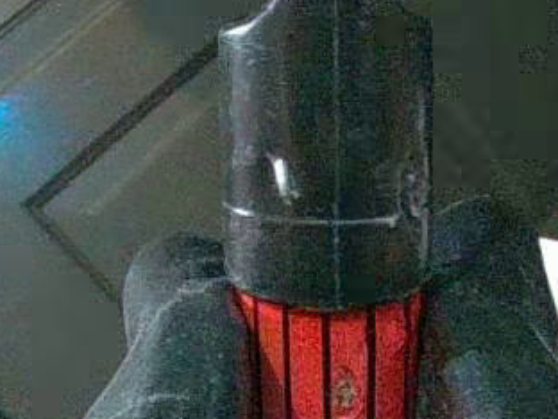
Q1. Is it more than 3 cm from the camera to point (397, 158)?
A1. Yes.

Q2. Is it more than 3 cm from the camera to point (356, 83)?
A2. Yes.

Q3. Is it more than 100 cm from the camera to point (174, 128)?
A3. No.

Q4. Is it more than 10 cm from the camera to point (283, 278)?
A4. No.

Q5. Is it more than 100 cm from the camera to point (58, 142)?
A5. No.

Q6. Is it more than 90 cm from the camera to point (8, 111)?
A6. No.

